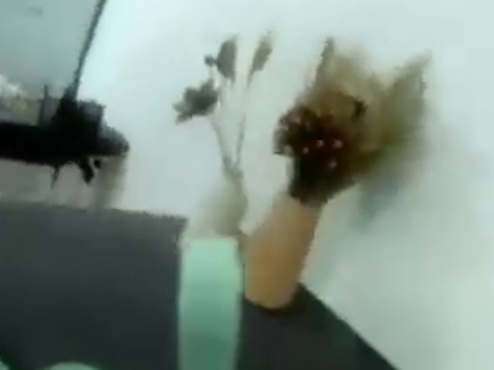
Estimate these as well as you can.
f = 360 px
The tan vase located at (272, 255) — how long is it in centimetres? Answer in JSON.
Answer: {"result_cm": 13.5}
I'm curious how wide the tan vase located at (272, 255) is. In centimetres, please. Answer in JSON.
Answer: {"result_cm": 8.2}
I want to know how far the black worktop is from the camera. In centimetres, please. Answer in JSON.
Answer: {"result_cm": 41.0}
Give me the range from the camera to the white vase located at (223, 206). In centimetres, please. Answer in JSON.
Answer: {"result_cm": 49.0}
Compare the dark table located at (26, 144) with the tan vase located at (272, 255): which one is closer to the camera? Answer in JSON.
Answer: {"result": "tan vase"}
